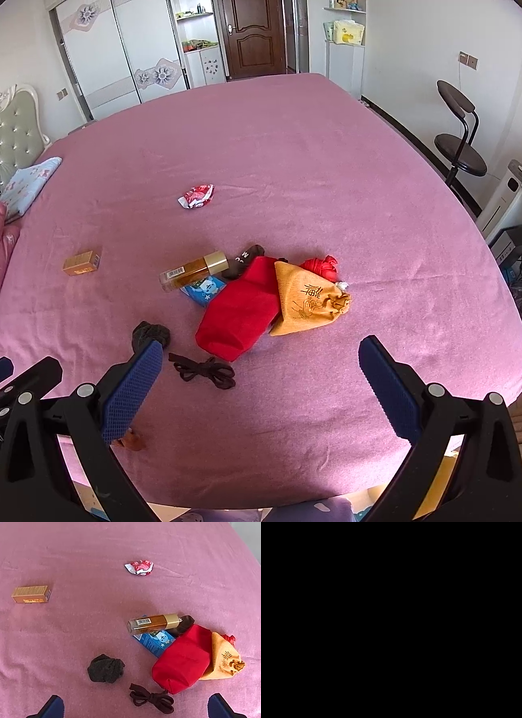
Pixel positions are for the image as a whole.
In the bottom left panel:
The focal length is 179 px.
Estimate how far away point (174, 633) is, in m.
0.444
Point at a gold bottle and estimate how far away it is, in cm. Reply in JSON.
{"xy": [153, 623], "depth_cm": 38.6}
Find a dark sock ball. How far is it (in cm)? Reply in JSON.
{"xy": [105, 669], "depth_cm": 35.4}
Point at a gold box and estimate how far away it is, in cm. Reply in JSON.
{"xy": [30, 594], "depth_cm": 43.8}
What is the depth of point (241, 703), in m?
0.397
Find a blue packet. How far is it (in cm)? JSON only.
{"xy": [154, 641], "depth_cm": 40.1}
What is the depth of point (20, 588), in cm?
44.5
